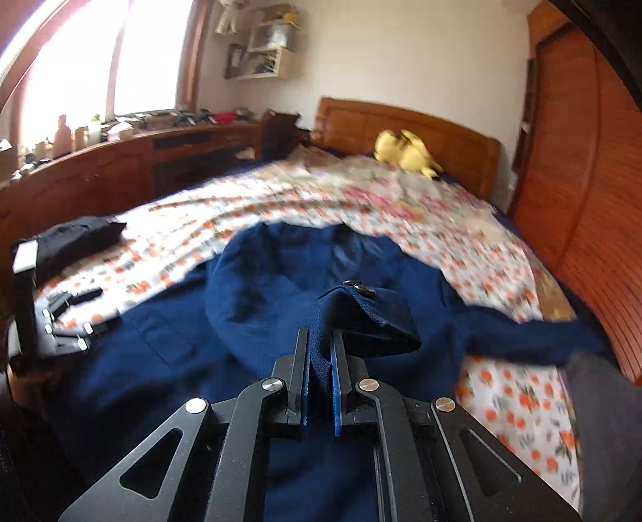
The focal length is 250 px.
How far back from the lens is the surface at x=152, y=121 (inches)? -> 41.7
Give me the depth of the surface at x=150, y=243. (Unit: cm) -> 48.6
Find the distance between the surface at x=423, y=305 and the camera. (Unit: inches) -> 15.8
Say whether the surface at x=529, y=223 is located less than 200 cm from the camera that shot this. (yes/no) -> Yes
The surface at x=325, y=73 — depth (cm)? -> 146.6
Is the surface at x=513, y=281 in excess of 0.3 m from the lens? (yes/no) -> Yes
